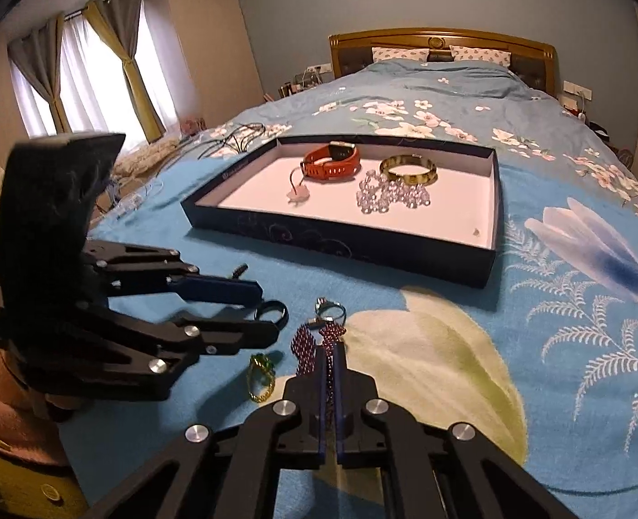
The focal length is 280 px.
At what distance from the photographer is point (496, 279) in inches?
6.26

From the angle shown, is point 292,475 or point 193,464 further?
point 292,475

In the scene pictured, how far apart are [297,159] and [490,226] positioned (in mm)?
272

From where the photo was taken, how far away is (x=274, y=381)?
140 mm

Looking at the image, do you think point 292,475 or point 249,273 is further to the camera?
point 249,273

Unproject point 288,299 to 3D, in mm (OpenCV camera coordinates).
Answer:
(-21, 26, 184)

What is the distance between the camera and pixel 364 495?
0.087m

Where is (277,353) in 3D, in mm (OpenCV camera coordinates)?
(-24, 54, 154)

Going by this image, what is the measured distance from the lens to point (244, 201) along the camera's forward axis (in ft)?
1.018

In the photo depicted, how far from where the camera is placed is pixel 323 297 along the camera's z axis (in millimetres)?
177

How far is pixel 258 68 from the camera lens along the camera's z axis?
2470mm

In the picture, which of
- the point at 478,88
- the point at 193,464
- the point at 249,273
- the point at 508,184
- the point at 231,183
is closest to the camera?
the point at 193,464

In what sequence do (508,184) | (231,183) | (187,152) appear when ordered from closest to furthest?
(508,184) → (231,183) → (187,152)

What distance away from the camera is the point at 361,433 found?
0.069 meters

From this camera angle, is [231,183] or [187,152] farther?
[187,152]

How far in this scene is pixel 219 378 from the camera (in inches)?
5.81

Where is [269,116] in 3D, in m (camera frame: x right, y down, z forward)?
(-0.221, -0.645, 1.126)

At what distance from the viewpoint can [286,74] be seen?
7.833 feet

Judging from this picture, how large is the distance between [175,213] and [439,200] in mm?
318

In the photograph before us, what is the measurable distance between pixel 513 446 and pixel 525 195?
0.236 metres

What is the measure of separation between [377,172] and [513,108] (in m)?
1.060

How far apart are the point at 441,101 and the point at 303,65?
2.008 meters

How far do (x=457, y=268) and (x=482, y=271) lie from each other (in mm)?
16
